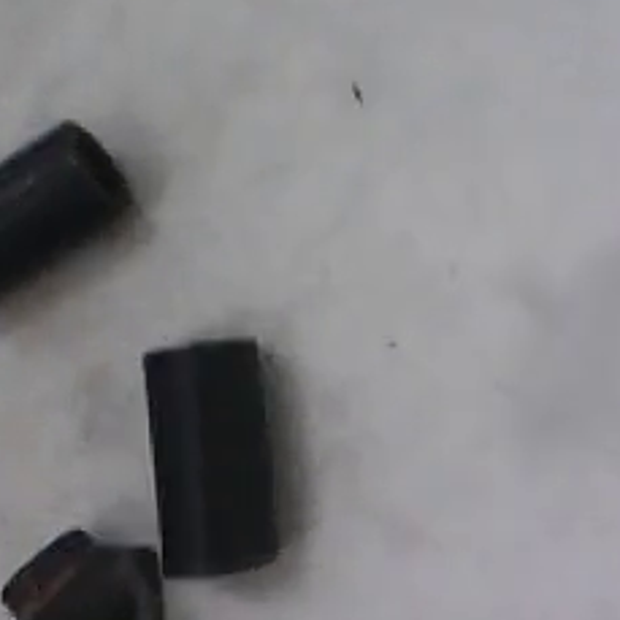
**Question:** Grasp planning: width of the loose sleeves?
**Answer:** 0.018 metres

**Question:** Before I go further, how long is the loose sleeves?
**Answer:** I'd put the loose sleeves at 0.033 metres.

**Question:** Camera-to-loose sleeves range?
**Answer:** I'd say 0.192 metres.

